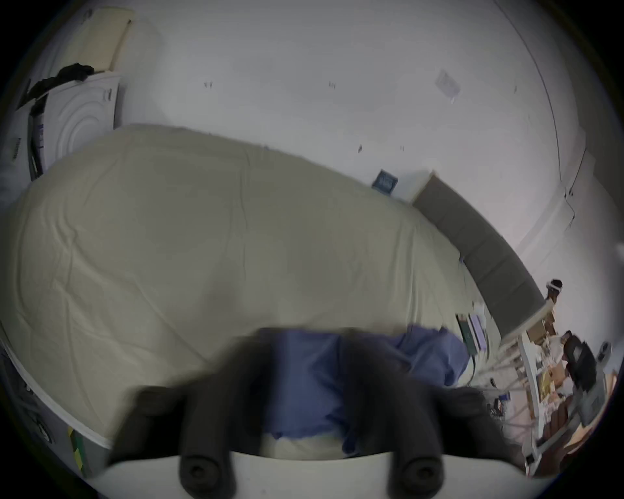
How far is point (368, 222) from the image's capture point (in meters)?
0.654

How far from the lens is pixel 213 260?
0.297 meters

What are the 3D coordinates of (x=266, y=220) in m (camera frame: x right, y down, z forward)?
(-0.111, -0.072, 0.434)

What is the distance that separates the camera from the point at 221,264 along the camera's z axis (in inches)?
11.76

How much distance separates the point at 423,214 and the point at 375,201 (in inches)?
20.77

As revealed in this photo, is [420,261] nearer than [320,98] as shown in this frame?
Yes

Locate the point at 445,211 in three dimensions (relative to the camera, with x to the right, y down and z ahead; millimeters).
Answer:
(868, -254, 983)

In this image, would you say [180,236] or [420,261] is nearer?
[180,236]

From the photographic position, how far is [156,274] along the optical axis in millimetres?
228

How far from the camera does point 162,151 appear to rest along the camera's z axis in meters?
0.501

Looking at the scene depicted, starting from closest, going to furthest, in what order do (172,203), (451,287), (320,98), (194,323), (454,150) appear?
1. (194,323)
2. (172,203)
3. (451,287)
4. (320,98)
5. (454,150)

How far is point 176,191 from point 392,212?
89.1 cm

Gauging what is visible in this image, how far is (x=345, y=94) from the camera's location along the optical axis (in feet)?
2.593

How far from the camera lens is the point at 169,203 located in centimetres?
34.1

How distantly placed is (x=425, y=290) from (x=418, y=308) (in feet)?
0.326

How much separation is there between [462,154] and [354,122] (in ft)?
3.319

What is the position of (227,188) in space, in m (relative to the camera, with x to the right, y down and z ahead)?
(-0.240, -0.174, 0.470)

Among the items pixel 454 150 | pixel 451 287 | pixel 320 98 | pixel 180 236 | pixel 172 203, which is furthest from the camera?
pixel 454 150

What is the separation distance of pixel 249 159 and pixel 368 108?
0.773 m

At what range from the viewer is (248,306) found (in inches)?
10.55

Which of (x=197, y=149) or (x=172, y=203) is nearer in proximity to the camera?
(x=172, y=203)

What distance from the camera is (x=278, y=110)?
821 mm

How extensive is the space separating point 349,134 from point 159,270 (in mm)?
1151
